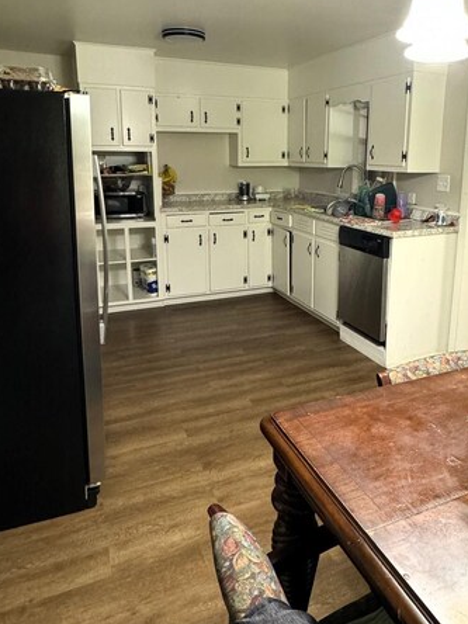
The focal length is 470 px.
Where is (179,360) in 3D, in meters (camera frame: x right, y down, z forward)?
(-0.38, 0.32, 3.72)

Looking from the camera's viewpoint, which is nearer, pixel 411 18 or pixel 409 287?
pixel 411 18

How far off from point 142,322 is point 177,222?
1029 mm

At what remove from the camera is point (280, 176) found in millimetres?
5557

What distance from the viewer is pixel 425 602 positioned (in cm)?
83

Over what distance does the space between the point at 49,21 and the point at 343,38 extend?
2.32m

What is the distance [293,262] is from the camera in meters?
4.74

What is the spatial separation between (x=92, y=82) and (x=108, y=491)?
3.46 metres

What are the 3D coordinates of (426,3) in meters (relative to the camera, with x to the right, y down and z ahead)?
(0.50, -0.80, 1.06)

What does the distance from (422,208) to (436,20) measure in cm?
274

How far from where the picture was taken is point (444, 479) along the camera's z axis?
1.11 metres

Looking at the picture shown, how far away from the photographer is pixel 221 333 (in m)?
4.19

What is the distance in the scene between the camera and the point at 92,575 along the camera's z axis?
1.97 m

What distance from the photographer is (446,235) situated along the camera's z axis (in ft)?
10.9

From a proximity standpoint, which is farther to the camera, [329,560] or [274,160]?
[274,160]

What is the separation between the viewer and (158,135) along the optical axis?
16.5 ft

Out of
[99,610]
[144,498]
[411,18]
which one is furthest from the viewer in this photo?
[144,498]

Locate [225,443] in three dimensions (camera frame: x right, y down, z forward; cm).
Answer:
(-2, 67, 267)

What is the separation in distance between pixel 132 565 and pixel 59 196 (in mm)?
1441

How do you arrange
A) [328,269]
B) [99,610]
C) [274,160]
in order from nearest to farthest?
1. [99,610]
2. [328,269]
3. [274,160]

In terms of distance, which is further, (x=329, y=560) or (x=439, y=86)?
(x=439, y=86)

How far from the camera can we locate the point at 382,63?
3420mm

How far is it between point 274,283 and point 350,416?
3962 millimetres
